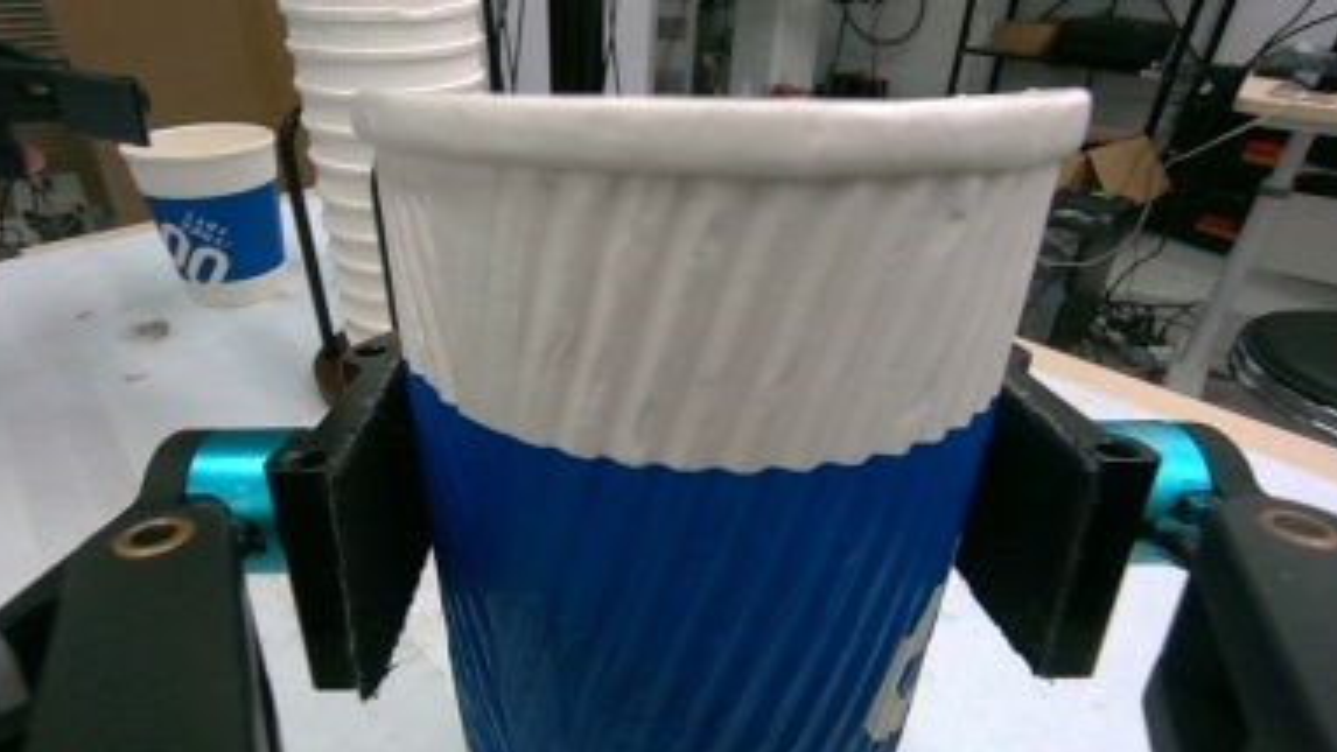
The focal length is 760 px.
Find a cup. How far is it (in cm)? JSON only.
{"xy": [204, 166], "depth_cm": 40.2}
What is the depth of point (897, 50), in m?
3.176
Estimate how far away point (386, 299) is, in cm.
33.2
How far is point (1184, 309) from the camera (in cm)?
183.6
